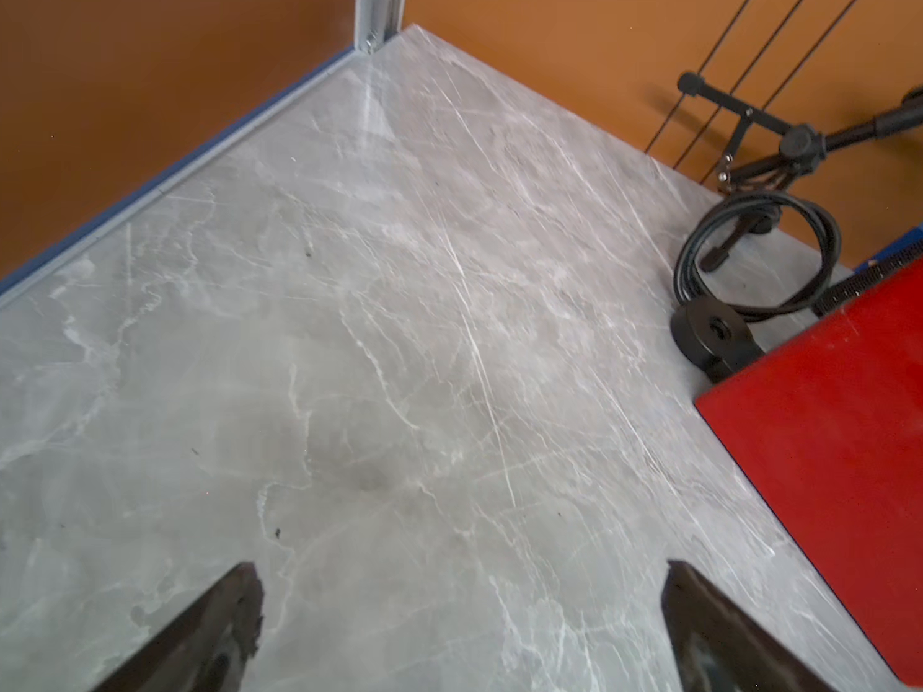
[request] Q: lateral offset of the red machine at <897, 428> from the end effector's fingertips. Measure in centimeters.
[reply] 22.0 centimeters right, roughly.
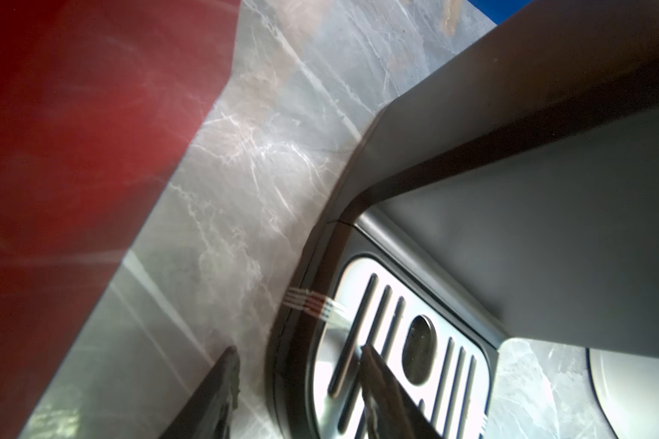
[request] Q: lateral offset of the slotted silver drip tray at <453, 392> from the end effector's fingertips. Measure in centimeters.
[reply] 7.7 centimeters right, roughly.
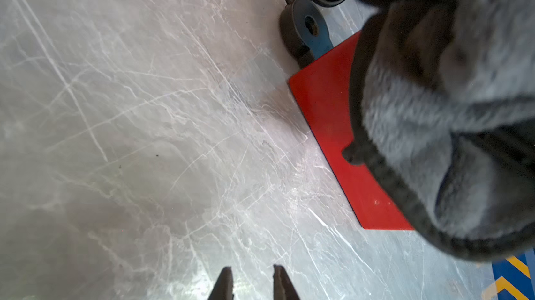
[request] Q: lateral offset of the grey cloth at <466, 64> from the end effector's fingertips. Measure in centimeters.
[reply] 5.8 centimeters right, roughly.
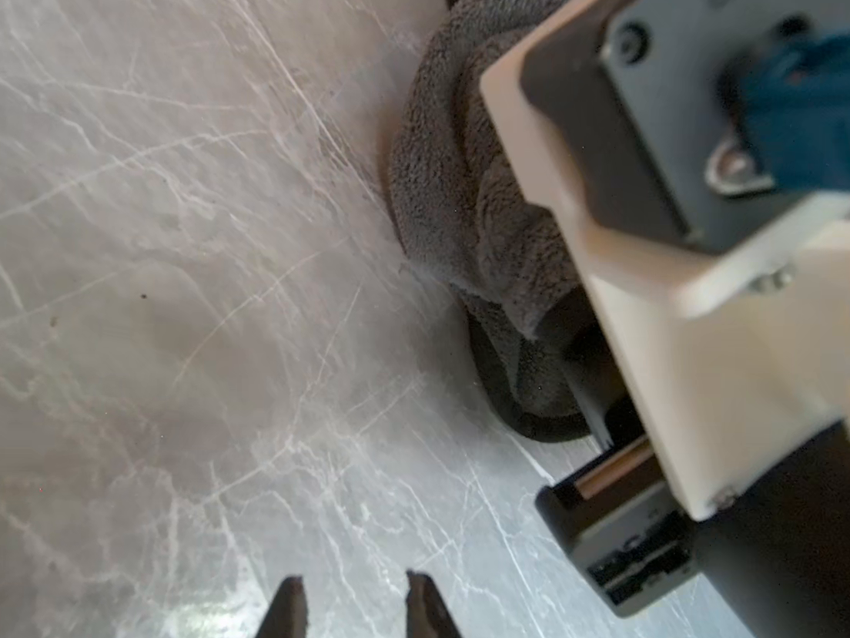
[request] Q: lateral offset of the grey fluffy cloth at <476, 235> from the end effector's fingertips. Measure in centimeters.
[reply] 3.4 centimeters right, roughly.
